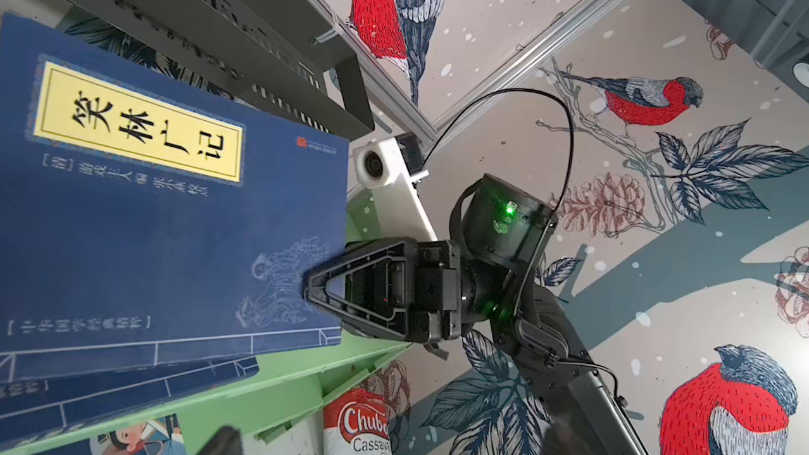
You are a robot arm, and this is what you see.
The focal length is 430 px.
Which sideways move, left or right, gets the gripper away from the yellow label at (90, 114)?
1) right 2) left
1) right
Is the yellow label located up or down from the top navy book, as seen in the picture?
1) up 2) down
1) up
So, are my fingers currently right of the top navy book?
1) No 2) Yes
2) Yes
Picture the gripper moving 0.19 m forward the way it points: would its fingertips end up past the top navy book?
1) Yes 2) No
1) Yes
